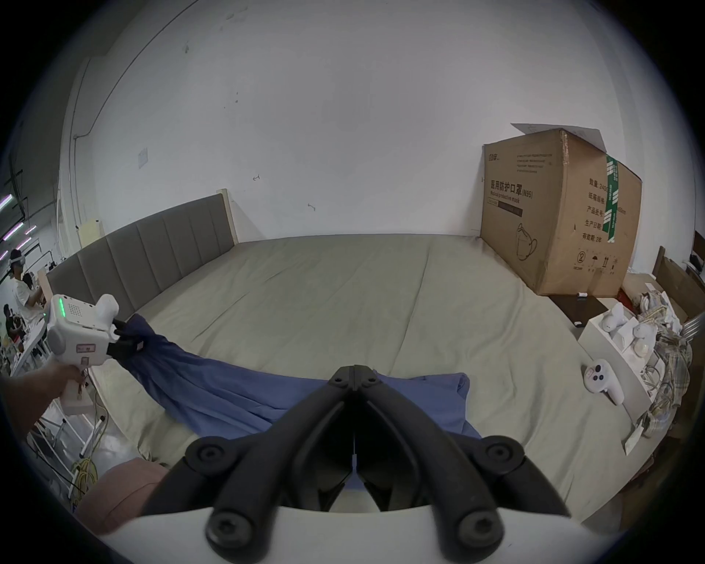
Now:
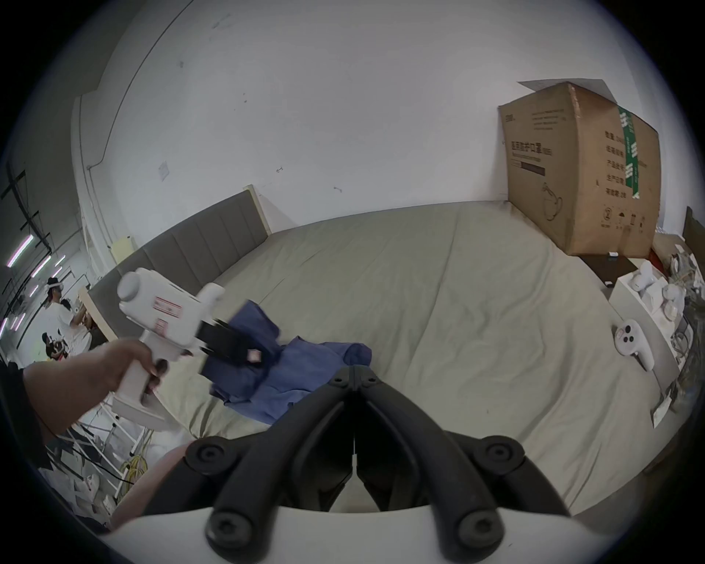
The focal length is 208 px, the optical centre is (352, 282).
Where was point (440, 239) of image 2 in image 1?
[411, 271]
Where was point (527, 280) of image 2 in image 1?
[497, 319]
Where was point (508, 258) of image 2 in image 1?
[479, 296]
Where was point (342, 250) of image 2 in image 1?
[308, 272]
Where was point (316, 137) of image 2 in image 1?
[299, 151]
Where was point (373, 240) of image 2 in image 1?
[342, 264]
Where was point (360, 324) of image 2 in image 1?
[324, 355]
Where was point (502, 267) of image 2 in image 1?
[473, 304]
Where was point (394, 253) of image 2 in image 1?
[362, 281]
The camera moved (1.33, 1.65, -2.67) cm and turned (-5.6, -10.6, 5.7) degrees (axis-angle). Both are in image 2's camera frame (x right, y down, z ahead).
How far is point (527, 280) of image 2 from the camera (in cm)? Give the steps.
Same point in image 1: (497, 319)
Lens distortion: too large to triangulate
Depth ≈ 36.9 cm
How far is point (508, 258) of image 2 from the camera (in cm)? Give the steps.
Same point in image 1: (479, 296)
Lens distortion: too large to triangulate
Depth ≈ 45.1 cm
